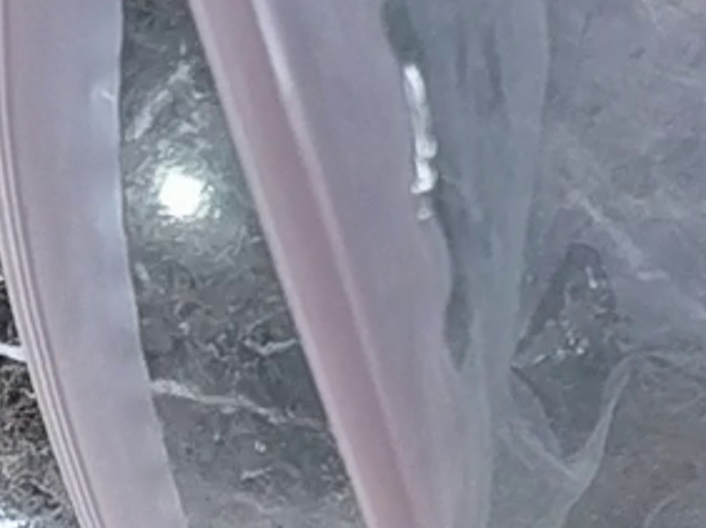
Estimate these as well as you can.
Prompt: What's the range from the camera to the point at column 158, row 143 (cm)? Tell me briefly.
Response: Maybe 31.0 cm.

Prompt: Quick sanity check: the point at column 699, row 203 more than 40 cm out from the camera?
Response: no

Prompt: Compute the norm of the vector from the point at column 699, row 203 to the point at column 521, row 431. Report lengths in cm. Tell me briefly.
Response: Around 9.4 cm.

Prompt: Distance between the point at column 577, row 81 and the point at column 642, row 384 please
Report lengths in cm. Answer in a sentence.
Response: I'd say 10.1 cm.

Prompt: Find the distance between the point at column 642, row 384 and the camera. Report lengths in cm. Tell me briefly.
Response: Somewhere near 25.9 cm.

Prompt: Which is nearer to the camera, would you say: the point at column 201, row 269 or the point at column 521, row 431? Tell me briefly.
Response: Looks like the point at column 521, row 431.

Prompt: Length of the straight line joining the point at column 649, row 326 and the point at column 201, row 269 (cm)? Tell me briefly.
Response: Just about 15.2 cm.

